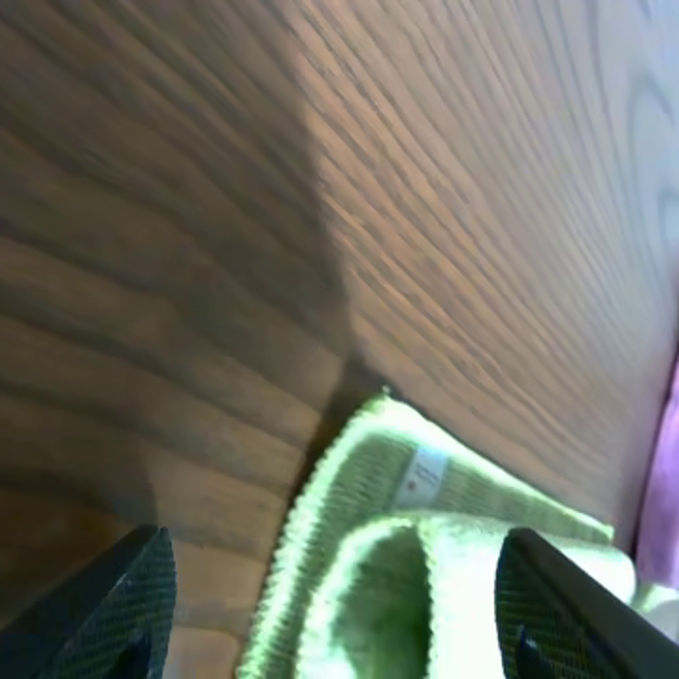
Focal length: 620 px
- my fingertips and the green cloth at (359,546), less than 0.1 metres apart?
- Yes.
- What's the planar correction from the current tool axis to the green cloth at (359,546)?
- Right by 0.008 metres; down by 0.033 metres.
